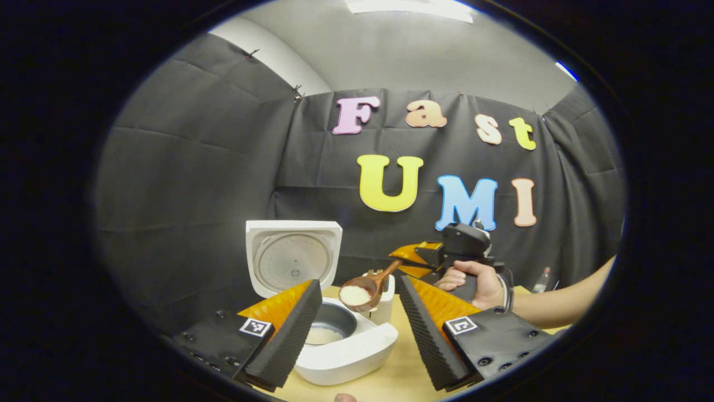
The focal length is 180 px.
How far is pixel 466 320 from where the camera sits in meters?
0.063

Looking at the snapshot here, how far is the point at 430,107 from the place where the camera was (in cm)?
91.8

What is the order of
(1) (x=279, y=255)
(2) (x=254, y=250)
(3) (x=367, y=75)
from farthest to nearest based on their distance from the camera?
(3) (x=367, y=75) > (1) (x=279, y=255) > (2) (x=254, y=250)

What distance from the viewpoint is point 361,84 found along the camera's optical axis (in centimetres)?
228.0

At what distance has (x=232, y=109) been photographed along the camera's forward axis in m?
0.661

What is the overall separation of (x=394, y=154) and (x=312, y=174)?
0.499 m

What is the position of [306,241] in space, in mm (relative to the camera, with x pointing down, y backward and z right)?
(112, -428, -129)

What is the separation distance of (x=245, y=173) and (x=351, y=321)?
92.0cm

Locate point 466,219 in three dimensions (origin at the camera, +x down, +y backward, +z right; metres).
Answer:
(0.103, -0.817, 0.577)

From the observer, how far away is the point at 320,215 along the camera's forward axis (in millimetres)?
975

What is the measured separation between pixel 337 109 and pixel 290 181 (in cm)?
64.6

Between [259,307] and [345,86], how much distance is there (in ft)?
10.697

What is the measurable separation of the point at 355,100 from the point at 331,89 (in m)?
2.081

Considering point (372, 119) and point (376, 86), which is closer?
point (372, 119)

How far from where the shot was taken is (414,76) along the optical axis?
186.4cm

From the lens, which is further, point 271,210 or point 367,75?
point 367,75

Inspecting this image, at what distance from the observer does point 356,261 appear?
93.0cm

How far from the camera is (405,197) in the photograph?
90.3 centimetres

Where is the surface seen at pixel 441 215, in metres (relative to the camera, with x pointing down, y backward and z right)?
(0.079, -0.863, 0.443)

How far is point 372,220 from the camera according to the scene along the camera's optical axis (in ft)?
3.042

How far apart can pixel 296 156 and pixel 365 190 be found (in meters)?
0.524

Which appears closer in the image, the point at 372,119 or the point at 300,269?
the point at 300,269

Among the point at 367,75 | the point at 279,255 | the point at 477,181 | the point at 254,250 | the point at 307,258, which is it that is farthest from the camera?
the point at 367,75
